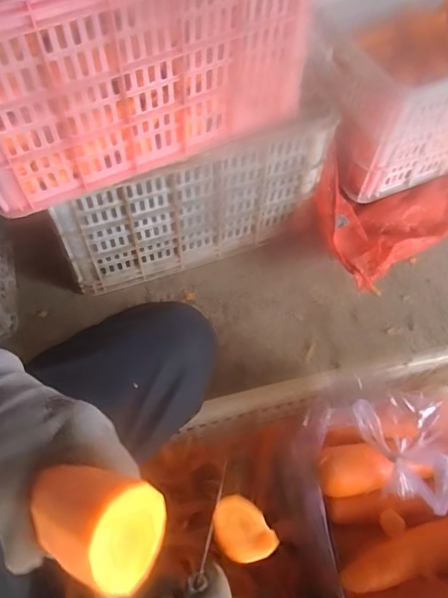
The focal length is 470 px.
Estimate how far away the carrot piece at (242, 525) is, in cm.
31.7
